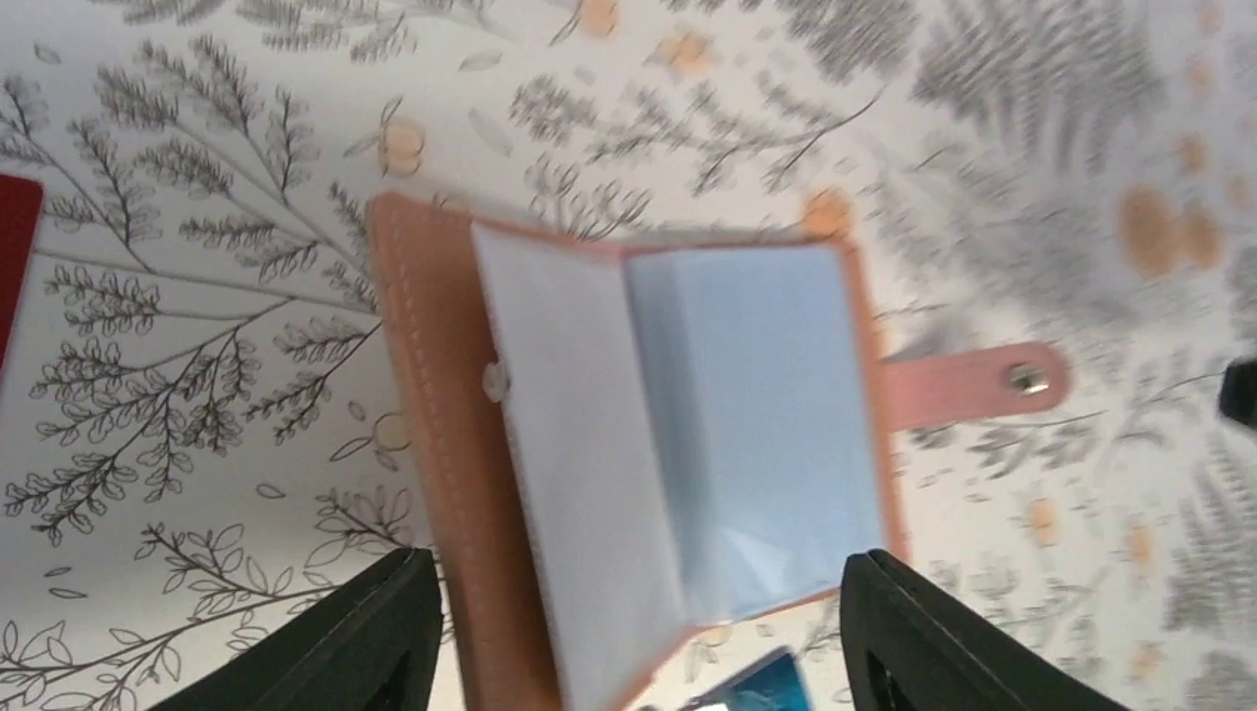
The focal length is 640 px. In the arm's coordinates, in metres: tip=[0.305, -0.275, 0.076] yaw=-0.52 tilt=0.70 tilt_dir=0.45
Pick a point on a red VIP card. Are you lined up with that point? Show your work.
Red VIP card: pixel (20, 191)
Where the gripper would land if lowered straight down: (589, 558)
Error right in the picture ≈ -0.102 m
Error up in the picture ≈ 0.071 m
Picture right, in the arm's axes = (cos(yaw), sin(yaw)) = (cos(-0.52), sin(-0.52)) = (0.868, -0.497)
Picture up, in the arm's axes = (-sin(yaw), cos(yaw)) = (0.497, 0.868)
Move = error right * picture right + error up * picture up = -0.102 * (0.868, -0.497) + 0.071 * (0.497, 0.868) = (-0.053, 0.112) m
New position = tip + move = (0.305, -0.275) + (-0.053, 0.112) = (0.252, -0.163) m
Distance to move = sqrt((-0.053)^2 + 0.112^2) = 0.124 m
Lined up (within 0.02 m)? 0.124 >= 0.02, so no
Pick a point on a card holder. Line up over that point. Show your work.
Card holder: pixel (678, 499)
Where the gripper would land if lowered straight down: (589, 558)
Error right in the picture ≈ 0.036 m
Error up in the picture ≈ 0.006 m
Picture right, in the arm's axes = (cos(yaw), sin(yaw)) = (cos(-0.52), sin(-0.52)) = (0.868, -0.497)
Picture up, in the arm's axes = (-sin(yaw), cos(yaw)) = (0.497, 0.868)
Move = error right * picture right + error up * picture up = 0.036 * (0.868, -0.497) + 0.006 * (0.497, 0.868) = (0.034, -0.013) m
New position = tip + move = (0.305, -0.275) + (0.034, -0.013) = (0.339, -0.288) m
Distance to move = sqrt(0.034^2 + (-0.013)^2) = 0.036 m
Lined up before the move (within 0.02 m)? 0.036 >= 0.02, so no
